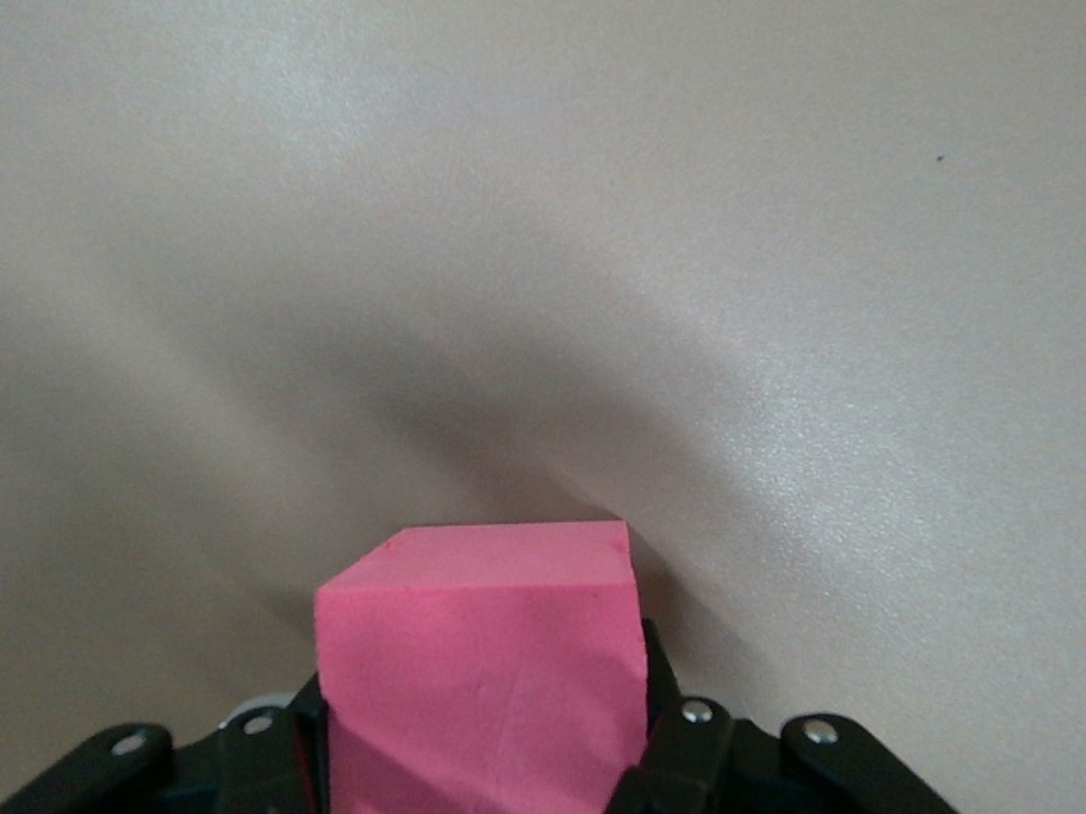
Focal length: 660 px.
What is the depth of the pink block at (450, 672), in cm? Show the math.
Real span ≈ 5.8 cm
Edges: (321, 677), (645, 665)
Apparent span = √((645 − 321)² + (677 − 665)²) = 324 px
Distance from the camera = focal length × real span / apparent span = 660 × 5.8 / 324 = 11.8 cm
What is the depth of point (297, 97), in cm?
18.3
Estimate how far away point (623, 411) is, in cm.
17.0
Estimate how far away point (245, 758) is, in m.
0.10
